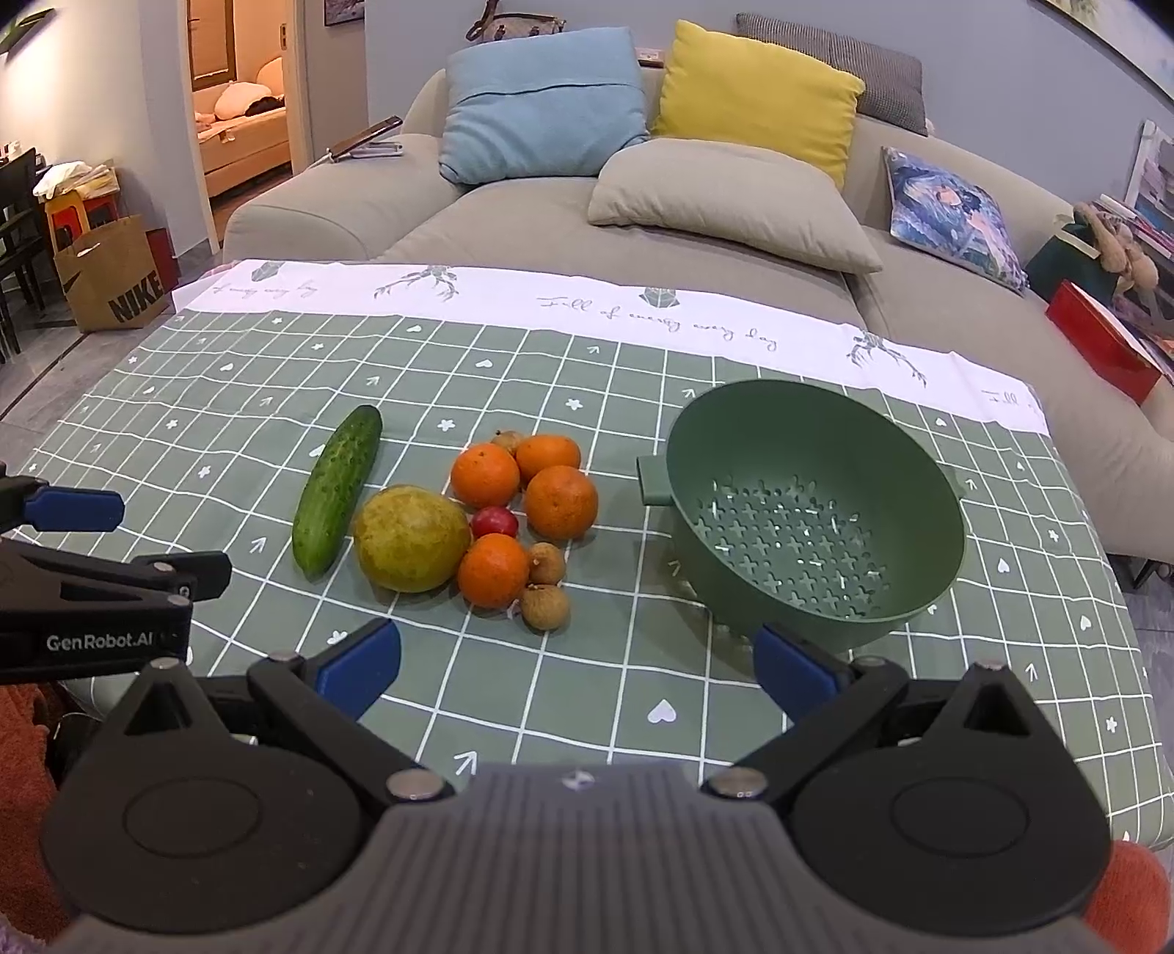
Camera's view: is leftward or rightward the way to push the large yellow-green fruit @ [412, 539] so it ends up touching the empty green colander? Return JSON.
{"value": "rightward"}
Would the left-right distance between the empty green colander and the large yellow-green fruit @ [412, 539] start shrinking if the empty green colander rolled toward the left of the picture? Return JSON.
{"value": "yes"}
